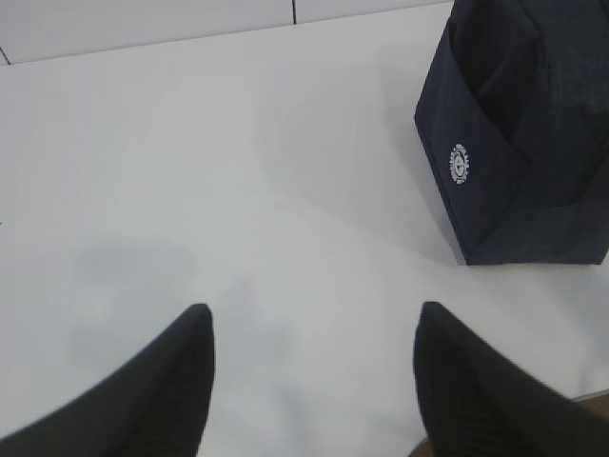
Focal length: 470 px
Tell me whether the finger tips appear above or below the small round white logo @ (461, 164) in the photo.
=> Below.
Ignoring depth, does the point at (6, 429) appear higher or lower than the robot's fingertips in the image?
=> Lower.
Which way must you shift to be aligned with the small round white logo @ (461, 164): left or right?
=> Right.
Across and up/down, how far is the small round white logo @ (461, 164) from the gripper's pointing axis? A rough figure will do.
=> 0.13 metres to the right; 0.03 metres down.
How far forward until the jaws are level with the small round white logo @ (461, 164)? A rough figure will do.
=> 0.29 metres.
